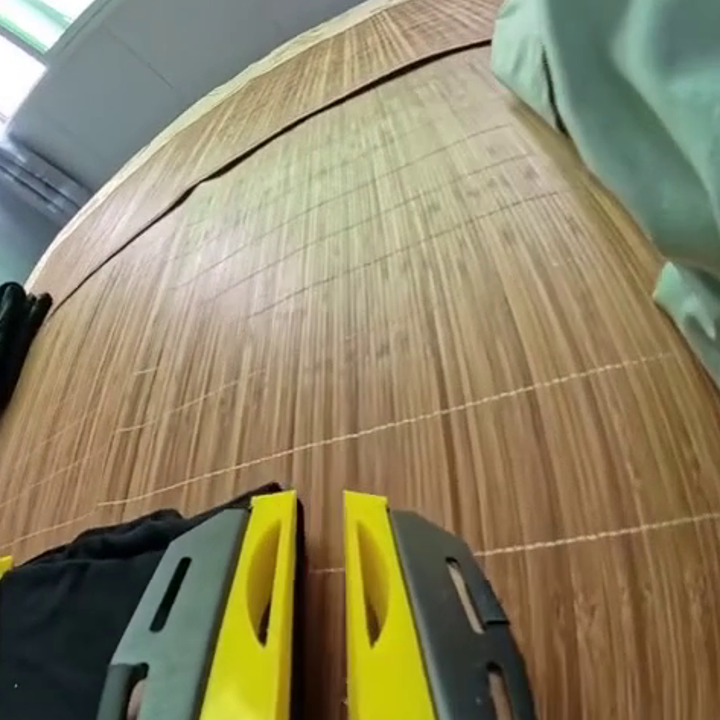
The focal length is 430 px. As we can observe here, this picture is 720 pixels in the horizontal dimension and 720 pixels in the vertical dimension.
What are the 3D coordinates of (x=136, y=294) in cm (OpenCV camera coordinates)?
(-38.0, -13.7, 70.3)

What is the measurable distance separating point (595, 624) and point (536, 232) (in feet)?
0.91

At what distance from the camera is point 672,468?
0.18m

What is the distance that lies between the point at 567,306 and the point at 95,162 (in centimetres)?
343.1

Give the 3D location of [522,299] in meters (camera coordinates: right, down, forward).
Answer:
(0.110, -0.046, 0.292)

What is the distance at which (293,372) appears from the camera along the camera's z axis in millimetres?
362

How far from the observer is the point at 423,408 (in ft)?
0.91

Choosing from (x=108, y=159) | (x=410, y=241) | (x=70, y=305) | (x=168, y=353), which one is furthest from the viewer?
(x=108, y=159)

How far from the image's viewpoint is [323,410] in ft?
1.05

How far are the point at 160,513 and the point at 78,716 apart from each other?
0.20m

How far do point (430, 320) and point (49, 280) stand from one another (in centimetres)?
167.0

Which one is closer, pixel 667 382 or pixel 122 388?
pixel 667 382

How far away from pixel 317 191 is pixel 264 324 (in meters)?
0.22

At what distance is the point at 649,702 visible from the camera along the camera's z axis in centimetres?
12.0

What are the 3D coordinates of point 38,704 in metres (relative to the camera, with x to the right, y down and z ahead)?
(-0.323, 0.307, 0.243)

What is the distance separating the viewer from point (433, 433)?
262 mm

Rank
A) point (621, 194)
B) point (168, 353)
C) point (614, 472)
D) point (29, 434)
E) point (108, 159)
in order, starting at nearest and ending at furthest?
point (614, 472) → point (621, 194) → point (168, 353) → point (29, 434) → point (108, 159)

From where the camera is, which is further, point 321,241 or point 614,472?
point 321,241

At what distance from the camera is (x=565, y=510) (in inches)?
7.69

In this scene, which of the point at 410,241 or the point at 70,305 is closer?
the point at 410,241

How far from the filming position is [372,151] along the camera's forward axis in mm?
548

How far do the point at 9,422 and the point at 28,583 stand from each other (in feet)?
2.25

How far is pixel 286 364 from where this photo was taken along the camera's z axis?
1.219 feet
